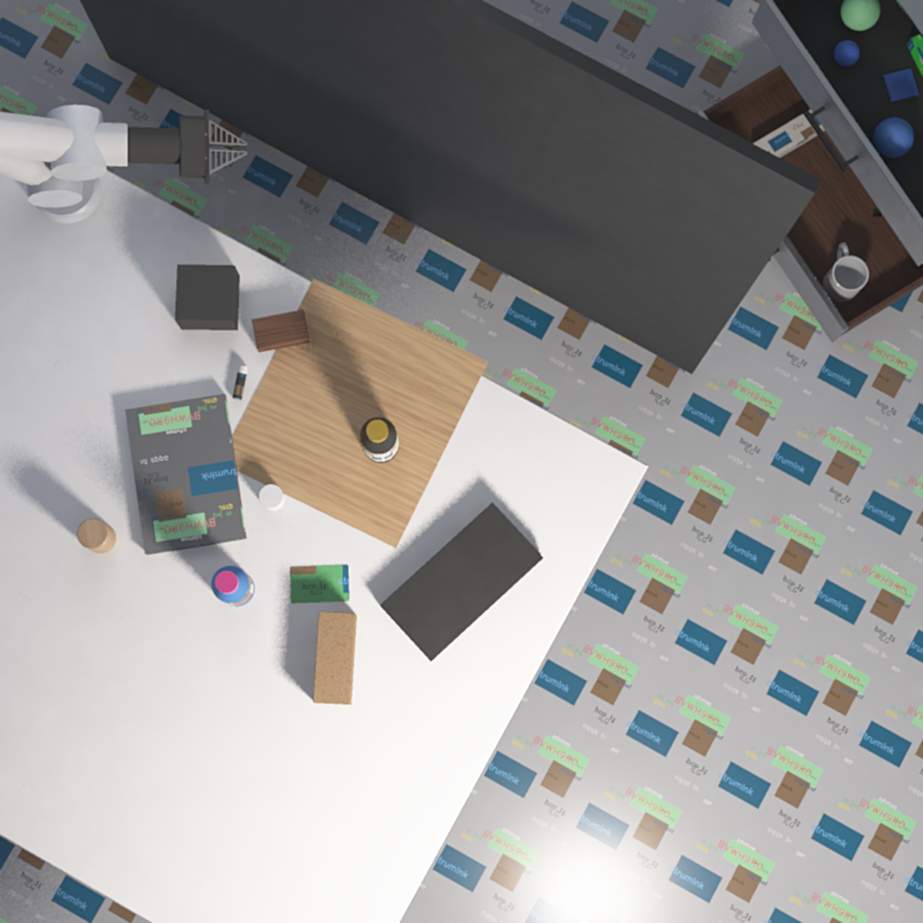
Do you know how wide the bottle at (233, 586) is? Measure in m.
About 0.05 meters.

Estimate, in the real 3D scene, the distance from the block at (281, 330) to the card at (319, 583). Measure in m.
About 0.38 meters apart.

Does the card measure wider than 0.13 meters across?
No

